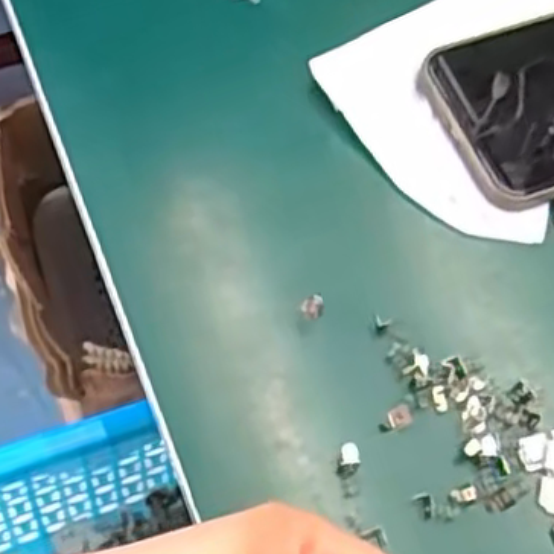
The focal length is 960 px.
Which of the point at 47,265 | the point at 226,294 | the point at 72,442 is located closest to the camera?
the point at 226,294

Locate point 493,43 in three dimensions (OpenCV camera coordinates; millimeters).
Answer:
(92, -99, 414)

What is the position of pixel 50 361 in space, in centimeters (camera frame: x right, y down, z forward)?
(-16.8, 6.3, 71.2)

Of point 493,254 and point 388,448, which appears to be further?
point 493,254

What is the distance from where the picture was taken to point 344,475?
332 mm

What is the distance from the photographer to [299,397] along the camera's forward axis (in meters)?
0.345

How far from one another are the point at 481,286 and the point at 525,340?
0.085 ft

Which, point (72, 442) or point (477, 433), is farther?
point (72, 442)

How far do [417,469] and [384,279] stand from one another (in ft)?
0.240

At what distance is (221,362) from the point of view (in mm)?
349

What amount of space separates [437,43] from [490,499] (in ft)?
0.636

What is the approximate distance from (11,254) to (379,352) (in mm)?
490

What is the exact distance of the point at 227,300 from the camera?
0.359 m

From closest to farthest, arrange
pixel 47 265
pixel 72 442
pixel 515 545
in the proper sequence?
1. pixel 515 545
2. pixel 72 442
3. pixel 47 265

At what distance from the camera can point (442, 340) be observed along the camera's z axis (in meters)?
0.354

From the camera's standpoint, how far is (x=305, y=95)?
1.322 ft

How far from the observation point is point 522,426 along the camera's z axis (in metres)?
0.343

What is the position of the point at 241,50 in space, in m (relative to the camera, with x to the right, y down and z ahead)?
(-0.015, -0.096, 0.411)

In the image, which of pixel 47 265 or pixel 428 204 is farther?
pixel 47 265

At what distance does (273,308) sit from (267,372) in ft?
0.082

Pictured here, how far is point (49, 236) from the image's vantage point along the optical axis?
93.4cm

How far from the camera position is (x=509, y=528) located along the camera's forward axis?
1.076ft

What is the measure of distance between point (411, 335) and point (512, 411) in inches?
1.77
